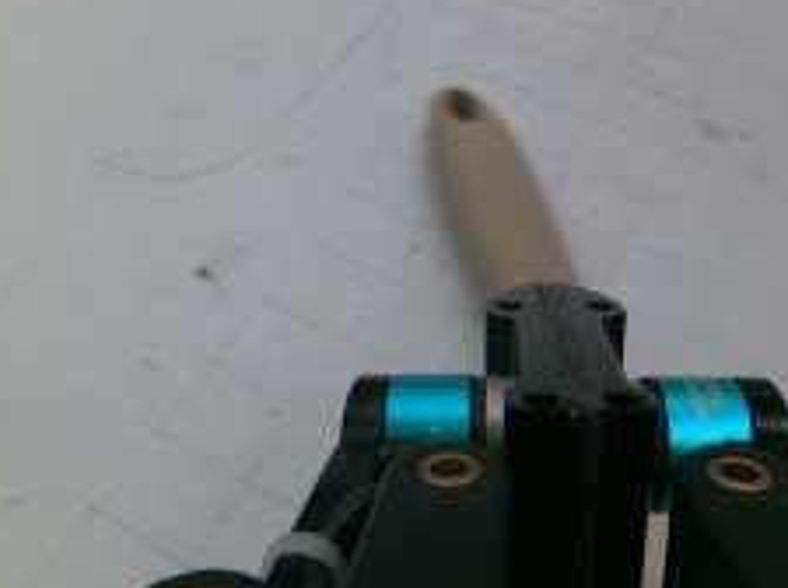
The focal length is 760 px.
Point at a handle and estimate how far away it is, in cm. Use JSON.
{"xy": [492, 194], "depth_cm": 19.4}
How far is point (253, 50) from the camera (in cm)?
23.5
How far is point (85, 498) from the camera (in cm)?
15.6
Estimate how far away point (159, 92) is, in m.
0.22
